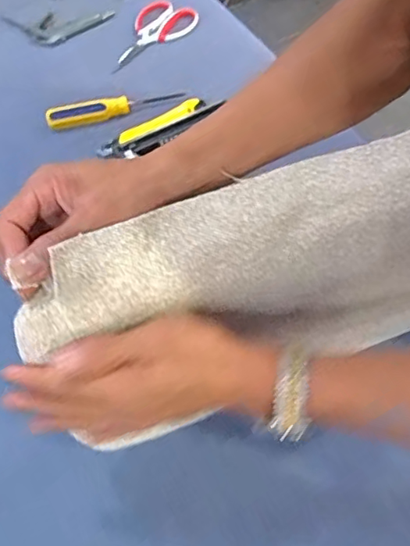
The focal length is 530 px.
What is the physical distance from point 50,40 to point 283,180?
680 millimetres

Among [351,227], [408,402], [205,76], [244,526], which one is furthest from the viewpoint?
[205,76]

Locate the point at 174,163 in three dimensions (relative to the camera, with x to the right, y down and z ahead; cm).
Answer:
(-2.1, -7.6, 36.7)

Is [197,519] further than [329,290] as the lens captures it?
Yes

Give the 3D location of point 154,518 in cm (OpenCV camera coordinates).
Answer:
(-4.6, 22.7, 52.2)

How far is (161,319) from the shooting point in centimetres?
35.0

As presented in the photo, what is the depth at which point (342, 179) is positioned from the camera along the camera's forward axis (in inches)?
15.31

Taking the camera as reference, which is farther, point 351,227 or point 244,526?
point 244,526

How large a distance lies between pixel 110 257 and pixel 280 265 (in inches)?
4.93

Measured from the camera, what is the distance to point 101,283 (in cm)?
34.3

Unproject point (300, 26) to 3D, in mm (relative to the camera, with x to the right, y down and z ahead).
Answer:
(443, -1152, 2386)

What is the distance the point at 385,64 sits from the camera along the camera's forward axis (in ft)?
1.227

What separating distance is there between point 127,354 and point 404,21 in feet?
0.997

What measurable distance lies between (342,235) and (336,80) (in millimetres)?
115

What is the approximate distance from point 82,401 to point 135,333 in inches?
2.24

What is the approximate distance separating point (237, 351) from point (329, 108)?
0.189 meters

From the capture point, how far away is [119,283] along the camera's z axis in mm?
349

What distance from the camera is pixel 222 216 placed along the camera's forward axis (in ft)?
1.222

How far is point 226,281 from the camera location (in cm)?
38.0

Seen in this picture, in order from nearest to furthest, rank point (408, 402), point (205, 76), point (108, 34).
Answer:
1. point (408, 402)
2. point (205, 76)
3. point (108, 34)

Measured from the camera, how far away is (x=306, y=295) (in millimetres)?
424

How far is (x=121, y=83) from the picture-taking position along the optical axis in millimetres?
810

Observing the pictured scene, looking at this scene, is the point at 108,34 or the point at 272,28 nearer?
the point at 108,34
